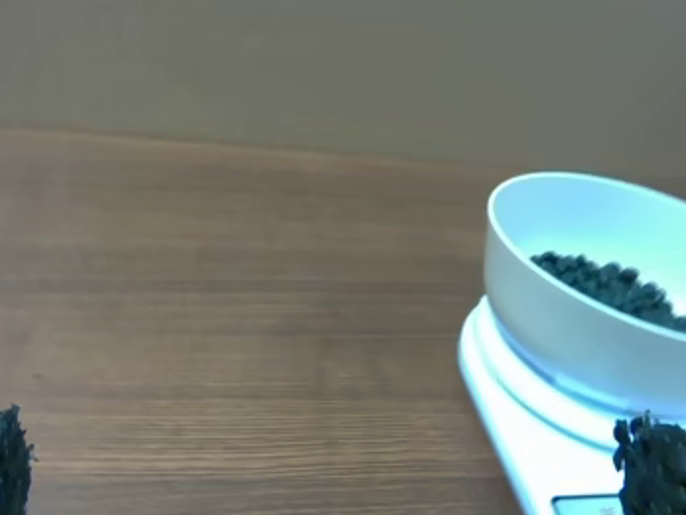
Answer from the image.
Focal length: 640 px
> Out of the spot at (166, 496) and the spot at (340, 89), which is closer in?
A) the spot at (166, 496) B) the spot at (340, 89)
A
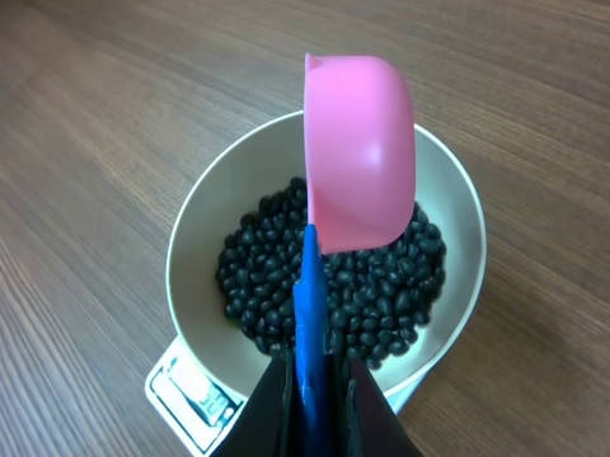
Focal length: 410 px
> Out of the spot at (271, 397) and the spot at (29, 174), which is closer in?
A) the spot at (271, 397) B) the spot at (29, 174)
A
